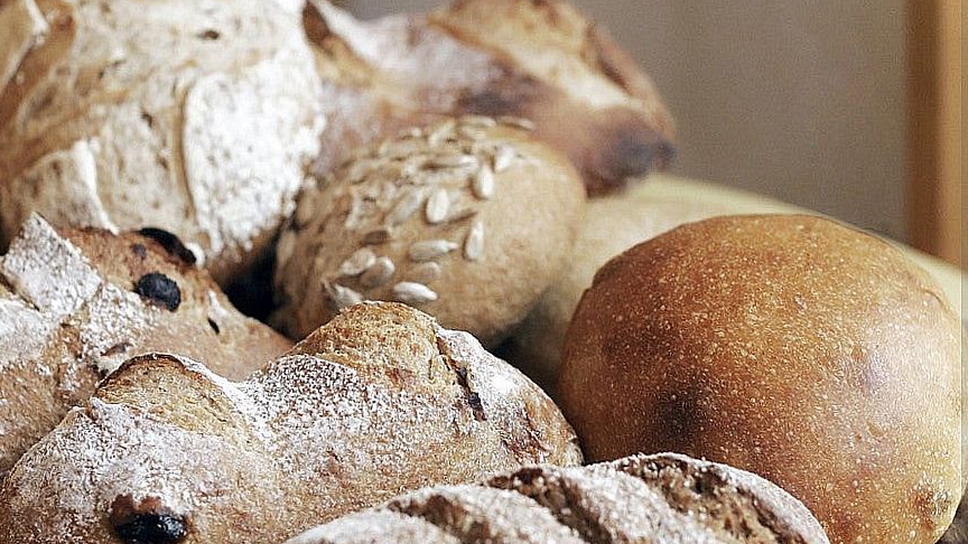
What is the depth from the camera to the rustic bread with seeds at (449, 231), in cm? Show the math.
Opposite edges: (279, 235), (576, 233)
Real size parallel to the image plane ≈ 8.8 cm
Size in pixels = √((576 − 279)² + (235 − 233)²) = 297 px
Focal length ≈ 2050 px
Depth = focal length × real size ÷ size in pixels = 2050 × 8.8 ÷ 297 = 60.7 cm
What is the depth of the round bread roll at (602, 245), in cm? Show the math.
Opposite edges: (511, 364), (688, 198)
Real size parallel to the image plane ≈ 7.4 cm
Size in pixels = √((688 − 511)² + (364 − 198)²) = 243 px
Depth = focal length × real size ÷ size in pixels = 2050 × 7.4 ÷ 243 = 62.4 cm
